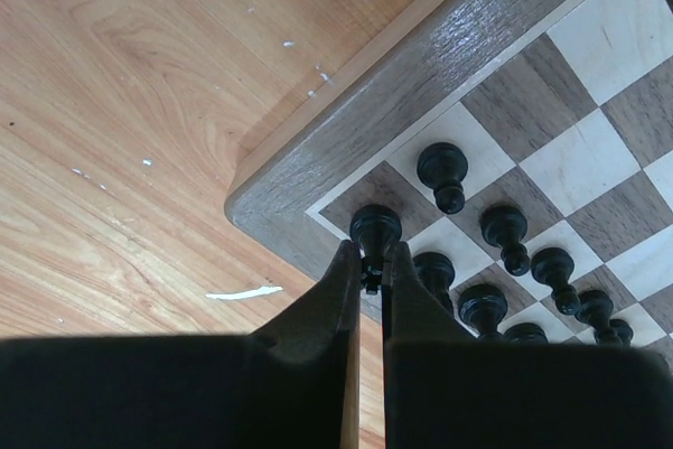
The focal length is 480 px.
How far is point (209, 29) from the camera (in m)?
0.15
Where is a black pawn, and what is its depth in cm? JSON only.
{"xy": [442, 164], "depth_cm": 14.6}
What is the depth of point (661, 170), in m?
0.16
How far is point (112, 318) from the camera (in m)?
0.22
